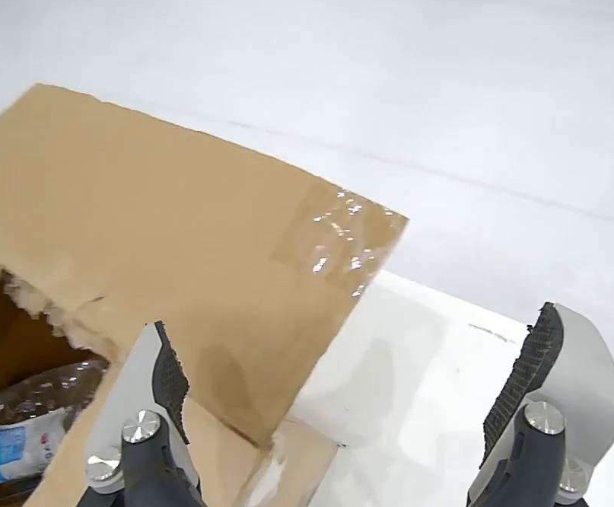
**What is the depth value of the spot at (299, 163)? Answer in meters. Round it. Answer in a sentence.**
The range from the camera to the spot at (299, 163) is 1.3 m.

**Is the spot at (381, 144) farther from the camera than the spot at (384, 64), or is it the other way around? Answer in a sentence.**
Between the spot at (381, 144) and the spot at (384, 64), the more distant from the lens is the spot at (384, 64).

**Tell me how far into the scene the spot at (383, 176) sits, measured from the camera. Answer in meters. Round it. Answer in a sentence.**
The spot at (383, 176) has a depth from the camera of 1.1 m.

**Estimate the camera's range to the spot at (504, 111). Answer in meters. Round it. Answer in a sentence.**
In this image, the depth of the spot at (504, 111) is roughly 1.2 m.

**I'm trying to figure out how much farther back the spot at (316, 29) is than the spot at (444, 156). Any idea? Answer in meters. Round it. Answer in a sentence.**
Relative to the camera, the spot at (316, 29) is deeper than the spot at (444, 156) by 0.5 m.

